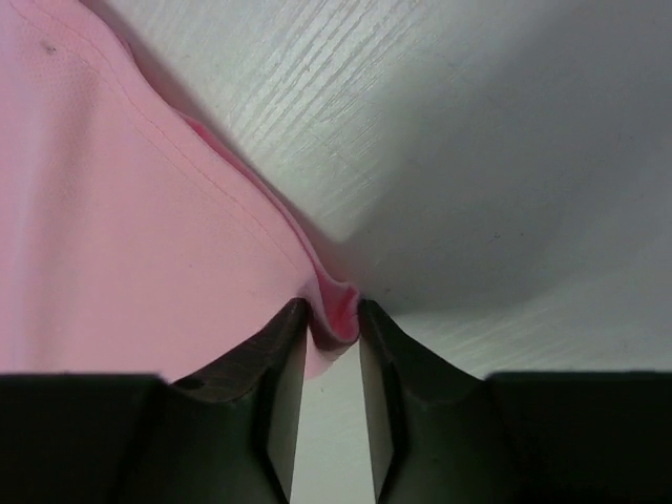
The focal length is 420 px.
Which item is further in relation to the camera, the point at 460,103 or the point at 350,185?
the point at 350,185

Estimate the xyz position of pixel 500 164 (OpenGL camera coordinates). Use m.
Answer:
(0.044, 0.023, -0.109)

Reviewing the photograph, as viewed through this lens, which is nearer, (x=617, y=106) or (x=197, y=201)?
(x=617, y=106)

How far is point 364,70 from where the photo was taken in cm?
10.4

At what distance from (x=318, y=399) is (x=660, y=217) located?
142 millimetres

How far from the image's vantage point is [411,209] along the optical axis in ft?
0.402

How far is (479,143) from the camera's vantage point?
4.21 inches

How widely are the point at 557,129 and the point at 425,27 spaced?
40 mm

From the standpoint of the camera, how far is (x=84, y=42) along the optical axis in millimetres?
119

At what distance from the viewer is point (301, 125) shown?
0.116m

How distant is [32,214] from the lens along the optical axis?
165mm

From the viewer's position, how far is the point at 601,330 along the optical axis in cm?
12.7

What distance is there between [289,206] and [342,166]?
0.023 metres

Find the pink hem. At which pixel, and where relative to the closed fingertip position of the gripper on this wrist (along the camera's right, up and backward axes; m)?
[233, 176], offset (-0.029, 0.042, 0.019)

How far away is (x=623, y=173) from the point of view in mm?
102

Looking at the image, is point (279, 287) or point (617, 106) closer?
point (617, 106)

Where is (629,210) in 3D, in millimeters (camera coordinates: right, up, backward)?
(77, 10, -106)

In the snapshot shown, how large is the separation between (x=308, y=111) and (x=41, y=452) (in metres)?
0.100
